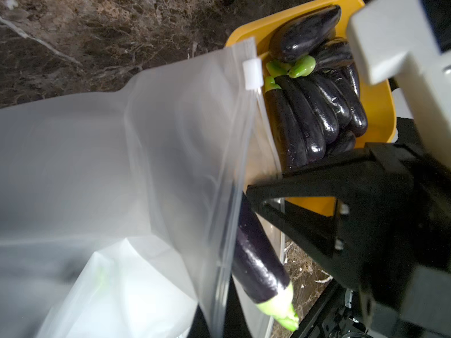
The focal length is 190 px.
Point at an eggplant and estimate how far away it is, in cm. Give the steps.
Position in the image: (301, 35)
Opposite edges: (297, 18), (315, 47)
Span in pixels = sqrt((315 - 297)**2 + (47 - 18)**2) = 34 px
Actual span ~ 4.5 cm
Depth = focal length * actual span / span in pixels = 190 * 4.5 / 34 = 25.1 cm
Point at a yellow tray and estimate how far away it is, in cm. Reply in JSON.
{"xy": [376, 98], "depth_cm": 38.2}
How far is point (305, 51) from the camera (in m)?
0.260
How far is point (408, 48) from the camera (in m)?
0.069
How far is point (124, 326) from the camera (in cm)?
17.2
